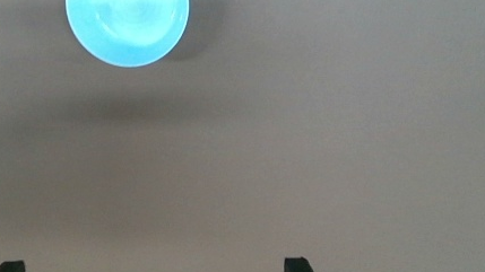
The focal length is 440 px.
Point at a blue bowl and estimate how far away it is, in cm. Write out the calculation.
Position in the image: (128, 5)
Endpoints: (65, 3), (189, 3)
Apparent size = 189 − 65 = 124 px
Real size ≈ 12.2 cm
Depth = focal length × real size ÷ apparent size = 440 × 12.2 ÷ 124 = 43.3 cm
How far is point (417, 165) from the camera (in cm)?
50.1
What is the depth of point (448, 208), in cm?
51.5
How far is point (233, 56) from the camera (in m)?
0.477
